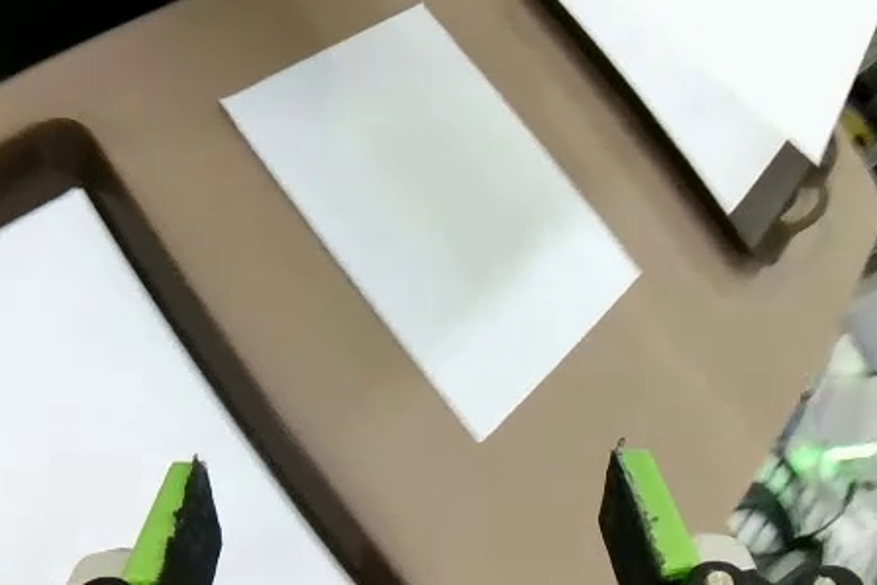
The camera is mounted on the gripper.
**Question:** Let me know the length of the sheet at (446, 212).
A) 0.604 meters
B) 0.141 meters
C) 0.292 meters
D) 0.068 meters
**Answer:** C

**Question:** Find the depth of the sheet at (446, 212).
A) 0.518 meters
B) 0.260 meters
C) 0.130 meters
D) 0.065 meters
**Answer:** A

